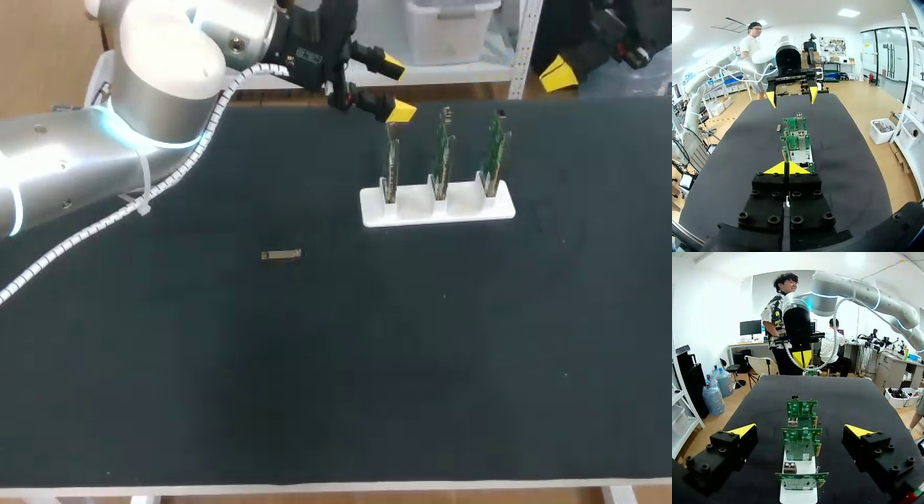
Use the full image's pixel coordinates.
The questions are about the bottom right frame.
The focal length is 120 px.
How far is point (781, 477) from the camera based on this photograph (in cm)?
11.2

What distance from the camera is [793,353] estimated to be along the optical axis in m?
0.267

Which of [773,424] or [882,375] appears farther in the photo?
[882,375]

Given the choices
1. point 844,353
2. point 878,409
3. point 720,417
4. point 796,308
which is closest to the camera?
point 796,308

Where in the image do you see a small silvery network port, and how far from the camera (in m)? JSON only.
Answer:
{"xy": [790, 467], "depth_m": 0.114}

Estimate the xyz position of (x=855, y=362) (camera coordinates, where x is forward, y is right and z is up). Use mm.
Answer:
(2519, 1333, 364)

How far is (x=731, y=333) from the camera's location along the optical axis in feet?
7.784

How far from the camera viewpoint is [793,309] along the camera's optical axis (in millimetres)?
250

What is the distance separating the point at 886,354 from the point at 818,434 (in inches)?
80.36

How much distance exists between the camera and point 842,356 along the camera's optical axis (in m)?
2.098

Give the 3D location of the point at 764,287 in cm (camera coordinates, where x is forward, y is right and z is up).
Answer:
(230.2, -85.2, 229.3)

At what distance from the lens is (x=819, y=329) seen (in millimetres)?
2611

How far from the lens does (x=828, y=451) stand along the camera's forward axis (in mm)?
273

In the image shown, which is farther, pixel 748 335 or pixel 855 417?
pixel 748 335

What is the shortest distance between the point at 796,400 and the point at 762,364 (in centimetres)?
135.9

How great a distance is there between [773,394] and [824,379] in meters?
0.310

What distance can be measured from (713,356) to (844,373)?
2.549 meters

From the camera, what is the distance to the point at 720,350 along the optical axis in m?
2.053
